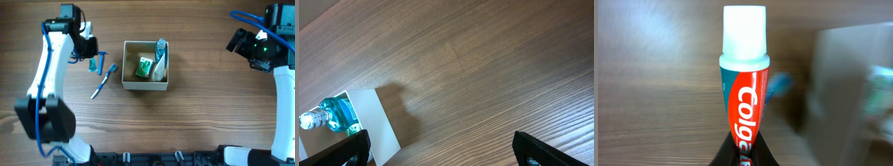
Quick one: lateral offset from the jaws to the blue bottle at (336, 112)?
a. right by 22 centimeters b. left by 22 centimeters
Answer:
b. left by 22 centimeters
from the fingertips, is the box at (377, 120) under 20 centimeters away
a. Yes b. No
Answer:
b. No
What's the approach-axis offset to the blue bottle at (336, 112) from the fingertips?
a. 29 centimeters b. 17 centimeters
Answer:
b. 17 centimeters
